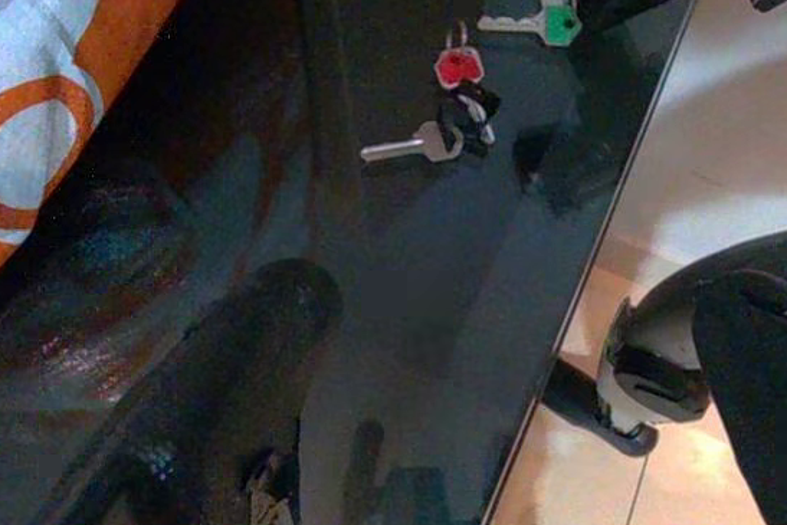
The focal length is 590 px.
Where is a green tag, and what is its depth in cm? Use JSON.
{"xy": [563, 25], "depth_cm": 29.5}
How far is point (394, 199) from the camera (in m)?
0.254
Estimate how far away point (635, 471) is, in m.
0.865
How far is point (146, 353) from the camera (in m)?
0.222
